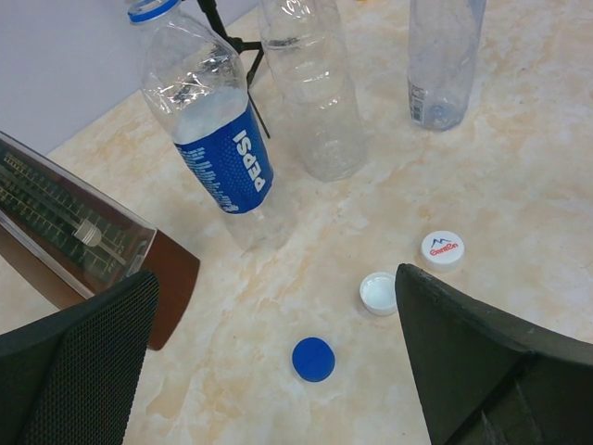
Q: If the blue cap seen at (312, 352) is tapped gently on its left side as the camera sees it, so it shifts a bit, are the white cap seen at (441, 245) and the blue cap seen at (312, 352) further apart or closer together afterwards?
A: Closer together.
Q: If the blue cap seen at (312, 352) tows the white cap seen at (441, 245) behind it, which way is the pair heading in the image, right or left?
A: Left.
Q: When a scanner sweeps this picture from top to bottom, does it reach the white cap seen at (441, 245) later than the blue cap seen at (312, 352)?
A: No.
